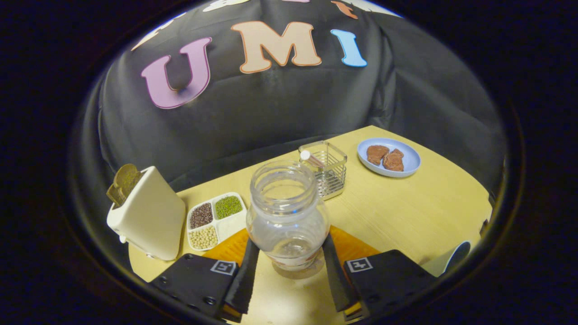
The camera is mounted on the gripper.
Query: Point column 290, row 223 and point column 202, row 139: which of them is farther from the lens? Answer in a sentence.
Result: Between point column 202, row 139 and point column 290, row 223, the one that lies farther from the camera is point column 202, row 139.
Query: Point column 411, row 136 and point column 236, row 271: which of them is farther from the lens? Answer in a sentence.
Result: Between point column 236, row 271 and point column 411, row 136, the one that lies farther from the camera is point column 411, row 136.
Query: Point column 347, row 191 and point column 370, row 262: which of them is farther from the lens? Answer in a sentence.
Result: Between point column 370, row 262 and point column 347, row 191, the one that lies farther from the camera is point column 347, row 191.
